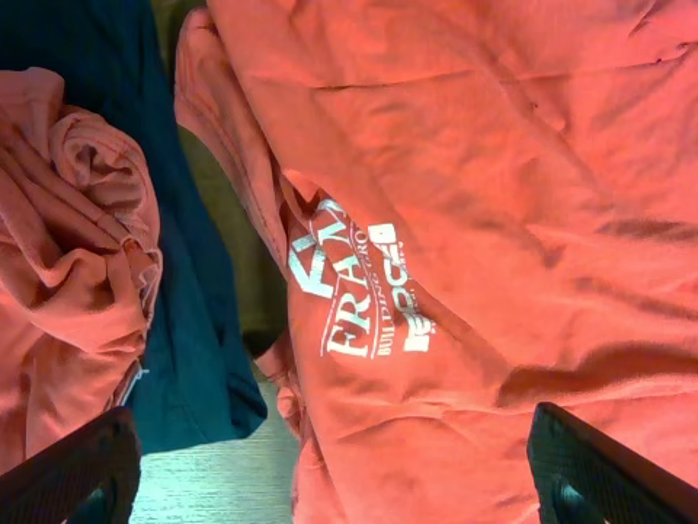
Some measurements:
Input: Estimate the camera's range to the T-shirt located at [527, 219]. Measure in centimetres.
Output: 28.0 cm
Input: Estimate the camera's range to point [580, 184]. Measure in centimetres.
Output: 27.3 cm
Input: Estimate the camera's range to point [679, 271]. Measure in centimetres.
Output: 27.5 cm
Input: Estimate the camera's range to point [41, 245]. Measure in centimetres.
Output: 20.4 cm
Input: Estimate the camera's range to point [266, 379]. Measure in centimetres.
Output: 31.4 cm
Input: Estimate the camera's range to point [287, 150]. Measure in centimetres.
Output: 28.5 cm
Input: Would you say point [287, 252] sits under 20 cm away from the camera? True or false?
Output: false
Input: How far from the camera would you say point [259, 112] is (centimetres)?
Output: 28.2 cm
